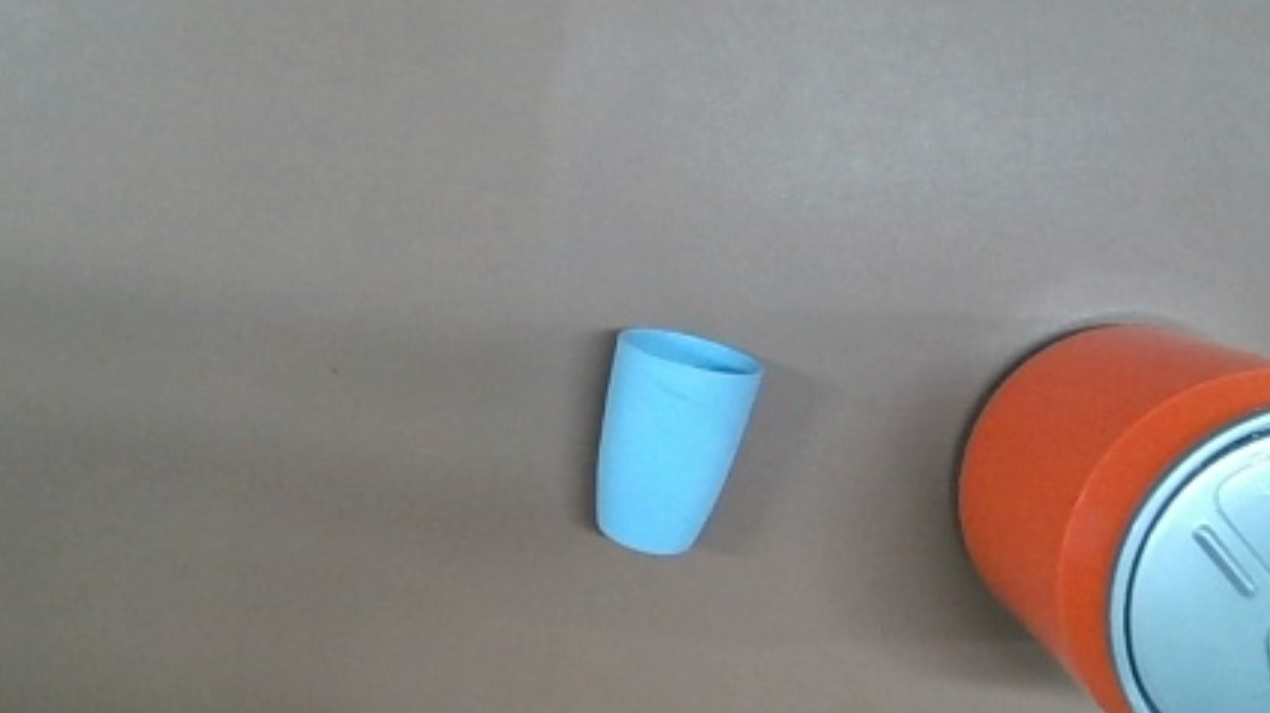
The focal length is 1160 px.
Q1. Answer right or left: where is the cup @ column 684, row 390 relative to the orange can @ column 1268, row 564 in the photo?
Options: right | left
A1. left

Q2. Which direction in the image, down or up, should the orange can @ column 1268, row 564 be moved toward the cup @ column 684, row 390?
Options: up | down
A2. up

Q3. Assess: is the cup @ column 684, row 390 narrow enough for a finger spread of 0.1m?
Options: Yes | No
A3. Yes

